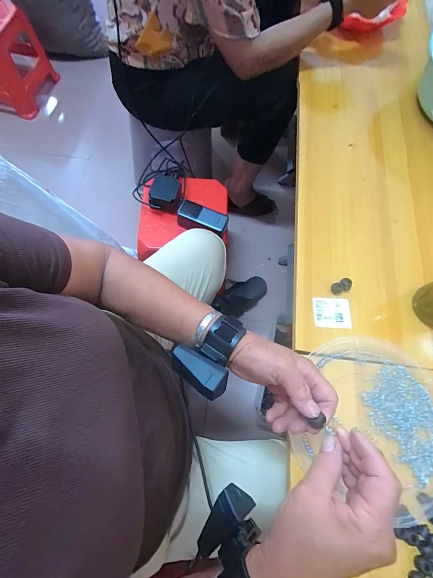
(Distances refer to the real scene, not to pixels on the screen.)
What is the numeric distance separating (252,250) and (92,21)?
114.7 cm

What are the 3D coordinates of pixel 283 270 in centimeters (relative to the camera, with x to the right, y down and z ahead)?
(23.4, -6.2, 105.4)

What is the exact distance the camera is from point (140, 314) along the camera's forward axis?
340 millimetres

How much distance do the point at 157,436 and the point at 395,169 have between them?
0.64 metres

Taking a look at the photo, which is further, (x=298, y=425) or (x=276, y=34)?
(x=276, y=34)

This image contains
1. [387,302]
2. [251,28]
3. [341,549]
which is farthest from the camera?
[251,28]

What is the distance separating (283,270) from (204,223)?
447 millimetres

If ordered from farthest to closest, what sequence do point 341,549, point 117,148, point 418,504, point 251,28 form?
point 117,148
point 251,28
point 418,504
point 341,549

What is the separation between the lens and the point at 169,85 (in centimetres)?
70.6

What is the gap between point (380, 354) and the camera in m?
0.45

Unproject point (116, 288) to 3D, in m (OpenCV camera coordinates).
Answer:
(-0.124, 0.000, 0.330)

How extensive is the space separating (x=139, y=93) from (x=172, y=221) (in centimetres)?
33.0

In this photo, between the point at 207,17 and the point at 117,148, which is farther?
the point at 117,148

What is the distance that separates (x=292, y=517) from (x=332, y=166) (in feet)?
1.89

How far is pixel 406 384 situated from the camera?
436 mm

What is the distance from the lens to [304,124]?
25.21 inches

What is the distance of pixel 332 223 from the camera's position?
0.57 meters

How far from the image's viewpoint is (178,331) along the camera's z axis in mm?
334

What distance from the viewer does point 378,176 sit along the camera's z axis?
1.924ft

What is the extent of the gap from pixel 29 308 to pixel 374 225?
0.57 meters

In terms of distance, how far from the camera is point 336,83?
695mm

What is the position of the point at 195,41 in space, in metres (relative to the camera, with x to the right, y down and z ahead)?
(-0.052, -0.550, 0.647)

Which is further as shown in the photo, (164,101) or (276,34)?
(164,101)
